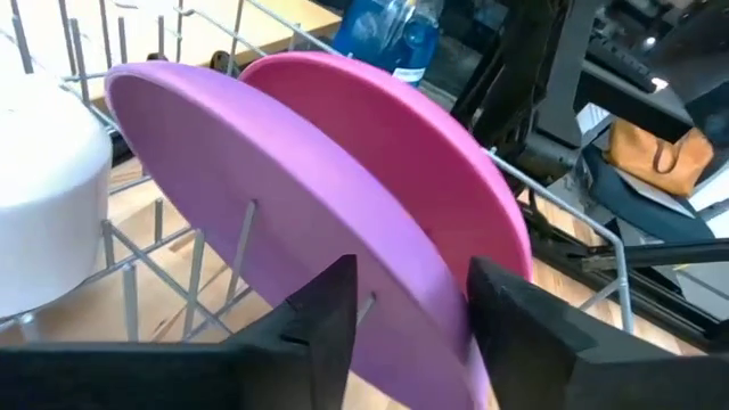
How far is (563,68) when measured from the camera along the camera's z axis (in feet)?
1.46

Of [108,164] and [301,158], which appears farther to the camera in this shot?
[108,164]

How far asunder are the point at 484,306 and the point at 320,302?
40mm

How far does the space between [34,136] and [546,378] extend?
20.6 centimetres

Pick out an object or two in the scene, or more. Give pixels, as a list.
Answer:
- pink plate [387, 136]
- purple plate [262, 195]

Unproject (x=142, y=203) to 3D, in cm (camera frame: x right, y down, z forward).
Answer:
(-17.7, -0.5, 28.8)

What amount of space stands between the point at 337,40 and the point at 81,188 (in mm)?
237

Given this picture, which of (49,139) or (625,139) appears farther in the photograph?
(625,139)

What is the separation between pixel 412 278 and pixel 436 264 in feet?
0.03

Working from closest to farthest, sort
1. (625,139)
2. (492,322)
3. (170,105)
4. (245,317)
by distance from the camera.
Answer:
1. (492,322)
2. (170,105)
3. (245,317)
4. (625,139)

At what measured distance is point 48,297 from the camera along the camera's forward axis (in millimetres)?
169

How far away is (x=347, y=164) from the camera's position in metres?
0.09

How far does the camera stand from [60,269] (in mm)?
168

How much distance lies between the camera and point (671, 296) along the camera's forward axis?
1.670 ft

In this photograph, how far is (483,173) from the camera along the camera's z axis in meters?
0.14

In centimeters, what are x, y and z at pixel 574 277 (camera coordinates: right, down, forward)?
(26.9, 8.9, 47.5)

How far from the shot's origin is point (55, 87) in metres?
0.18

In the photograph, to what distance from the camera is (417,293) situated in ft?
0.28
